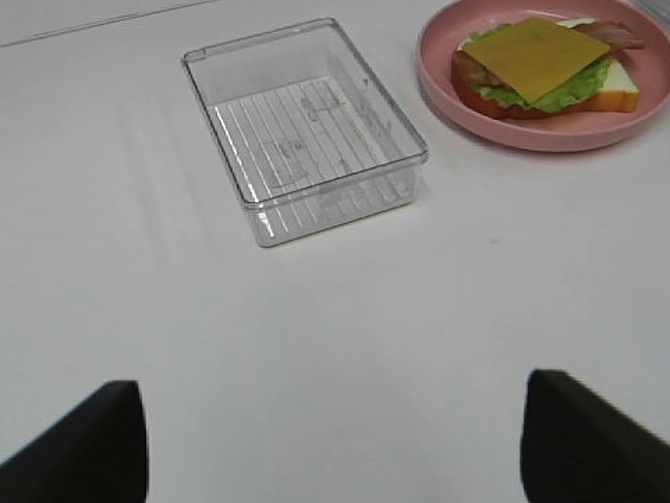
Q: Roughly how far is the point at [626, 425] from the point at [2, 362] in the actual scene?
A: 408 millimetres.
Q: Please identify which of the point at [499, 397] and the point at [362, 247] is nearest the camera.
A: The point at [499, 397].
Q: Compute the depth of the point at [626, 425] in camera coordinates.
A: 97 millimetres.
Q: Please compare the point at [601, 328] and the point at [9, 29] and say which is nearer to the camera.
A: The point at [601, 328].
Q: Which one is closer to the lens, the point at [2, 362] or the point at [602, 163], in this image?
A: The point at [2, 362].
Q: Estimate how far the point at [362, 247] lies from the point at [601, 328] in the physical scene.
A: 159 millimetres.
